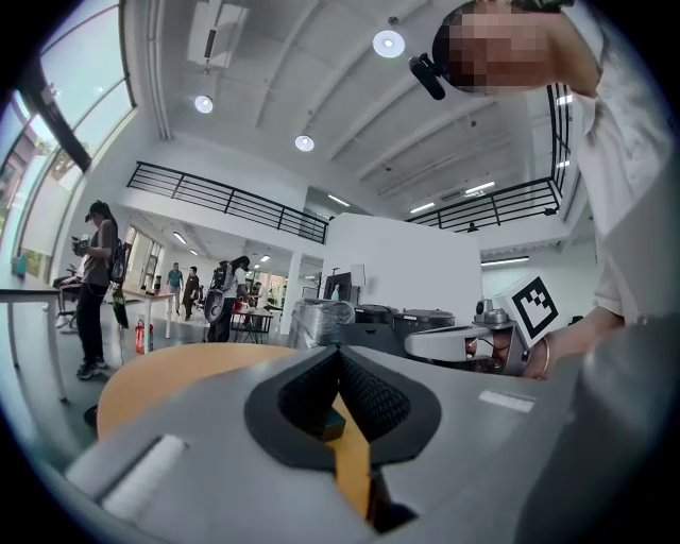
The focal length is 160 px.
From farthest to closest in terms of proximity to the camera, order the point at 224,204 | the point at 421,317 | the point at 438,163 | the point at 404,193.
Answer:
the point at 404,193 > the point at 438,163 > the point at 224,204 > the point at 421,317

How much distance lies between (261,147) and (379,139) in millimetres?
3807

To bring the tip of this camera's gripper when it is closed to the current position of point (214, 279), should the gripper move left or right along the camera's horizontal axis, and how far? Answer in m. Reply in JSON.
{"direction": "left", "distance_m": 1.829}

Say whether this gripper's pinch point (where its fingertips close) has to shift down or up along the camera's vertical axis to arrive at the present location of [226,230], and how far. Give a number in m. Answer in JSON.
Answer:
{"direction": "up", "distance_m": 1.038}

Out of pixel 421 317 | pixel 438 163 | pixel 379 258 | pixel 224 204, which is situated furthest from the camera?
pixel 438 163

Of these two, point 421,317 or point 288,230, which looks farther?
point 288,230

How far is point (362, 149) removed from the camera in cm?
483.2

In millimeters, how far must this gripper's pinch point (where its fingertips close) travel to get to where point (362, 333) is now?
1040

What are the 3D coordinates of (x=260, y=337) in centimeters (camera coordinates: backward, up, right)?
(-340.6, -160.2, -187.6)

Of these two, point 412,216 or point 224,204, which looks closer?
point 224,204

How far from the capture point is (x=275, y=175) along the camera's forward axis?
4.35 meters

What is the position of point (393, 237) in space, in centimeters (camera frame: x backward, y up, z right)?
(-283.6, 59.6, 98.2)

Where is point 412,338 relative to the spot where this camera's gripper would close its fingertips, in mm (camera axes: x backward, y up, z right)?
(-69, -31, 81)

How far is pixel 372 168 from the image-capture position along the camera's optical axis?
537.9 cm

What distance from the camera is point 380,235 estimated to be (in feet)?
10.21

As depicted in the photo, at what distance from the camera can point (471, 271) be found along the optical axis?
5.594 ft

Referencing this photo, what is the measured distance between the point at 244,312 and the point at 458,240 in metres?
3.30

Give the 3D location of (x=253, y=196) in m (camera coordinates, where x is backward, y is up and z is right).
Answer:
(-3.829, 2.010, -2.359)

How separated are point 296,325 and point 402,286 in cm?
172.6

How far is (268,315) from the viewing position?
91.40 inches

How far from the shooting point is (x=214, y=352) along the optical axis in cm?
60.9

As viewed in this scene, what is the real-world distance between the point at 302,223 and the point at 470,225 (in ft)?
15.86

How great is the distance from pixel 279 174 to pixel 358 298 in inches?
174.07

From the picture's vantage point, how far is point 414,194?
6.39m

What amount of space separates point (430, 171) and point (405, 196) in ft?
5.76

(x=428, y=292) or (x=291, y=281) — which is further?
(x=291, y=281)

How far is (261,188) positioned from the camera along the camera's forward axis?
407.6cm
